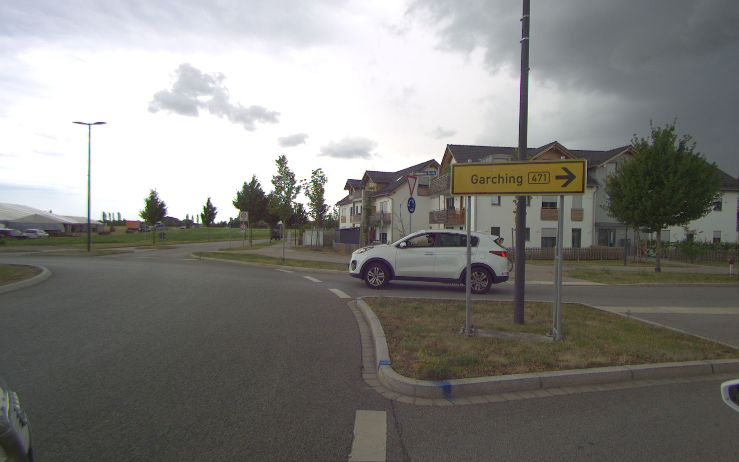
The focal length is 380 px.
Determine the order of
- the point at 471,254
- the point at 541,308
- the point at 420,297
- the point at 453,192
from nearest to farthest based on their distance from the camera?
1. the point at 453,192
2. the point at 541,308
3. the point at 420,297
4. the point at 471,254

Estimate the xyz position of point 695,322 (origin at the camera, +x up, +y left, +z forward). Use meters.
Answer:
(-1.47, -5.54, 6.50)

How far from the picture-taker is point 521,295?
9449mm

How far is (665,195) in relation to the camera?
56.7ft

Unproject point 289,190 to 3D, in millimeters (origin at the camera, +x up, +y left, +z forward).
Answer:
(2129, 4221, 19333)

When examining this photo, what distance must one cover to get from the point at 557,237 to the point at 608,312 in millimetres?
28674

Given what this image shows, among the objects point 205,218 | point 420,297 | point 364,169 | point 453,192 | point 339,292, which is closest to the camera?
point 453,192

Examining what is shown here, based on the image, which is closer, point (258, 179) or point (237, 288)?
point (237, 288)

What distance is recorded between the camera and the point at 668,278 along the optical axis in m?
13.4

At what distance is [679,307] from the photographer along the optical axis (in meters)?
7.95

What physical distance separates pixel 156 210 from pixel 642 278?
44.4 m

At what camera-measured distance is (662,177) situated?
674 inches

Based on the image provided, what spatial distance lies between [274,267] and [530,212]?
25423 mm

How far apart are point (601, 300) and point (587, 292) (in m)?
1.47

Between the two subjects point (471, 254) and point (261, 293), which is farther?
point (471, 254)

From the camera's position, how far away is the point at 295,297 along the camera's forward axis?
27.0ft

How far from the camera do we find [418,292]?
30.6 ft

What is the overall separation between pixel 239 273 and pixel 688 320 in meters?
11.1

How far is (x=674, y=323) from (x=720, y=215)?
129ft

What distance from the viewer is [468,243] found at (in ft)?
33.4

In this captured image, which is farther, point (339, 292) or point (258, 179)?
point (258, 179)

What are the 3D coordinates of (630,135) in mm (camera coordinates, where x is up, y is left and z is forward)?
(1150, -3145, 4621)

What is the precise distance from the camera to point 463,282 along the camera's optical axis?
37.7ft
